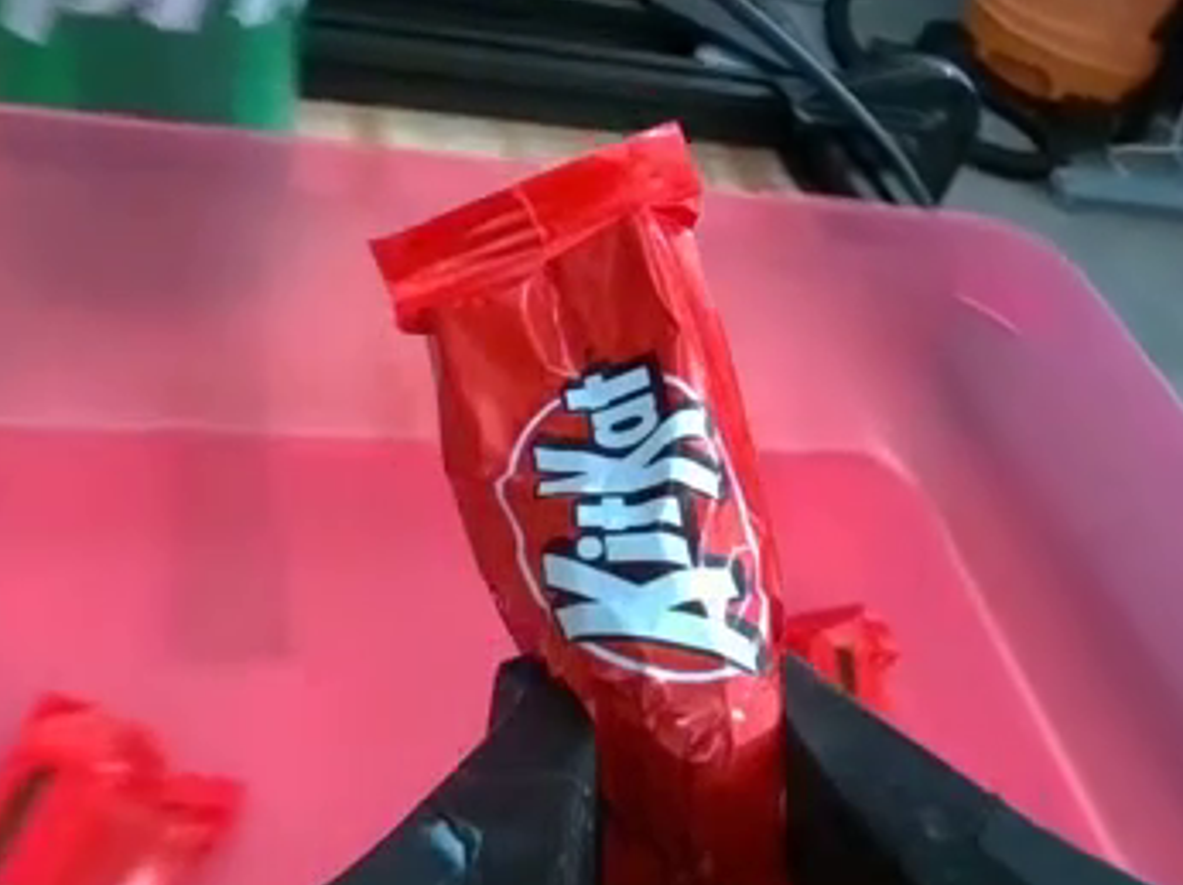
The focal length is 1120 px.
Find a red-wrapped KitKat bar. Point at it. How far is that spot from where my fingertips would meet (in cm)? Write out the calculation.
Where the fingertips would meet: pixel (695, 721), depth ≈ 10.9 cm
Red-wrapped KitKat bar: pixel (545, 281), depth ≈ 9.7 cm
Ahead = object depth - fingertip depth = 9.7 - 10.9 = -1.2 cm
Right of the fingertips ≈ -1.4 cm
Down from the fingertips ≈ -4.0 cm
Total distance = √(ahead² + right² + down²) = √((-1.2)² + (-1.4)² + (-4.0)²) = 4.4 cm
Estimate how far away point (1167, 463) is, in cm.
21.8
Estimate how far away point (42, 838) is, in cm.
16.2
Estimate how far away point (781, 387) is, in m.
0.275
